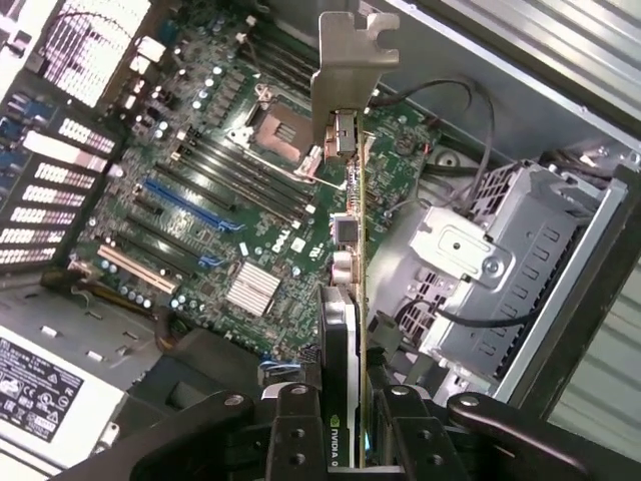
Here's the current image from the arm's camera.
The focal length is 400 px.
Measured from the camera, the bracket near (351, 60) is 0.111m away.
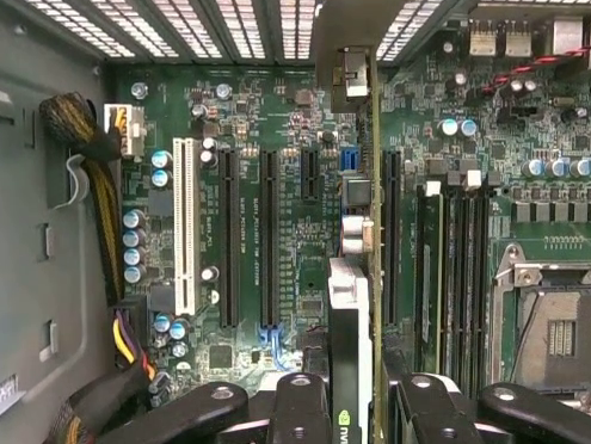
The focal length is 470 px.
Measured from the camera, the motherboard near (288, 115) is 0.239m away.
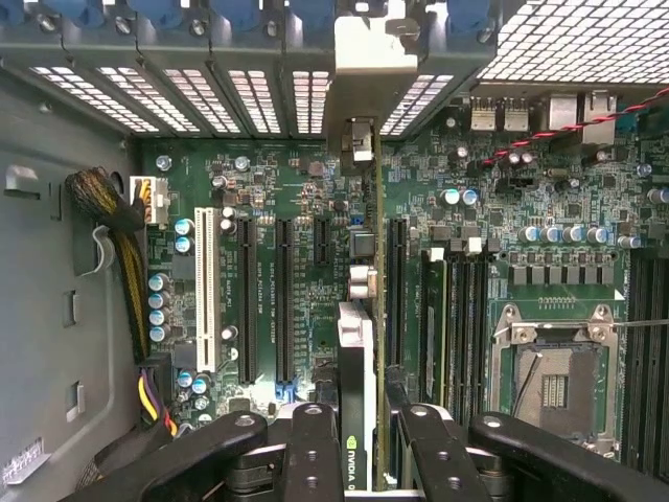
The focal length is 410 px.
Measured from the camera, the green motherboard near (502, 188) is 0.226m away.
